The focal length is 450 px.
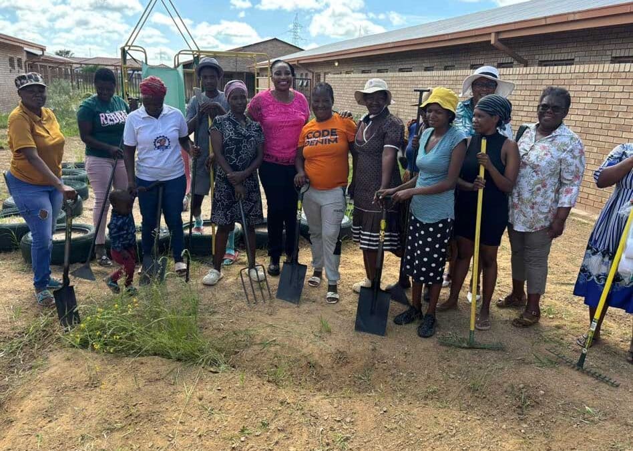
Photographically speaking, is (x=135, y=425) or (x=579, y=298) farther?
(x=579, y=298)

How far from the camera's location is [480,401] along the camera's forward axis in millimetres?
2820

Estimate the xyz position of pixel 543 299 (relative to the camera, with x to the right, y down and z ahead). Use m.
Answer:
(2.11, 0.69, 4.19)

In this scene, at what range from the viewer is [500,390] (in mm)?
2887

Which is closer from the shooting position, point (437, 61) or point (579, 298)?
point (579, 298)

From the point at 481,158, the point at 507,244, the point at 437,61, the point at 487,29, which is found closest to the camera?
the point at 481,158

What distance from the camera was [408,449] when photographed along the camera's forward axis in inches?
95.8

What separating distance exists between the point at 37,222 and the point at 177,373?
187 cm

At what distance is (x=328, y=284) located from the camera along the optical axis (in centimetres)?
409

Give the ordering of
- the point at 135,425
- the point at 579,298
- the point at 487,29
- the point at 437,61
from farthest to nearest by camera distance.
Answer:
the point at 437,61 > the point at 487,29 > the point at 579,298 > the point at 135,425

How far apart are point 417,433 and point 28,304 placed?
3.35m

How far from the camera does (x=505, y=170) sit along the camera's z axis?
315 cm

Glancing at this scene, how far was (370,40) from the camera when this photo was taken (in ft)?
65.4

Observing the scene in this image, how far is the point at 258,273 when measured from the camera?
13.1 ft

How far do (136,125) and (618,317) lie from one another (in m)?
4.40

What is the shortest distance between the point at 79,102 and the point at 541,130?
23618mm

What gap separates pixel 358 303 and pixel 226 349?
117 cm

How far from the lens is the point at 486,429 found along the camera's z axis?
2.58 meters

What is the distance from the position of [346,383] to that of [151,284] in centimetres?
187

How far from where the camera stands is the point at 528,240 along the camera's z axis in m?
3.42

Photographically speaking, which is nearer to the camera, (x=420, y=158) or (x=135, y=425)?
(x=135, y=425)

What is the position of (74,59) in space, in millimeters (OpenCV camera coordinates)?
(-31006, -21298, 57719)

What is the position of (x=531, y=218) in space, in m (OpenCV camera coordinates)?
(1.57, -0.05, 3.29)
